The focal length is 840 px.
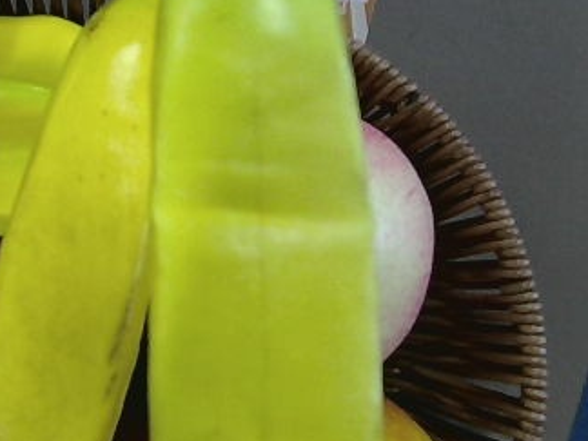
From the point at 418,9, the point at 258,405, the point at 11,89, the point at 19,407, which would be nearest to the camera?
the point at 258,405

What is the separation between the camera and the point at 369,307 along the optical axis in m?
0.15

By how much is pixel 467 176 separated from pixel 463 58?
62mm

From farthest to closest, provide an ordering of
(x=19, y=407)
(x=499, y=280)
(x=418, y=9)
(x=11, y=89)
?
(x=418, y=9) > (x=499, y=280) > (x=11, y=89) > (x=19, y=407)

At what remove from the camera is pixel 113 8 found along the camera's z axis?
0.21m

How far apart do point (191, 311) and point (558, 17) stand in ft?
0.67

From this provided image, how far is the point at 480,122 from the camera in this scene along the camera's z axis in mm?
301

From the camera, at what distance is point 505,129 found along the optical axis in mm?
301

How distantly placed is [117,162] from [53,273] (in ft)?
0.10

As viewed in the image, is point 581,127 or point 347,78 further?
point 581,127

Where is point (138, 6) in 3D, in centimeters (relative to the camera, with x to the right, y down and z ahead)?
(-3.9, -5.4, 20.7)

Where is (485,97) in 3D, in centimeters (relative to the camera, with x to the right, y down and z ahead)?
(6.6, -4.3, 30.1)

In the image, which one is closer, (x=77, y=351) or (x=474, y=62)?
(x=77, y=351)

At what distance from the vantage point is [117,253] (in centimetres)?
19.3

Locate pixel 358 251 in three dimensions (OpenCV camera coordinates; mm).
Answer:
(11, 6, 155)

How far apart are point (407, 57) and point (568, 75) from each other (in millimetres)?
55

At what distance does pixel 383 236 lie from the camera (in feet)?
0.72

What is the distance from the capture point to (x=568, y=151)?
0.30 meters

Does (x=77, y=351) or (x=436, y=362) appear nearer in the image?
(x=77, y=351)

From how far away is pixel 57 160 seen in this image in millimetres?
193

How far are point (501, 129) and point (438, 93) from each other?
0.082 ft

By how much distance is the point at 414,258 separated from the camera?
0.747ft
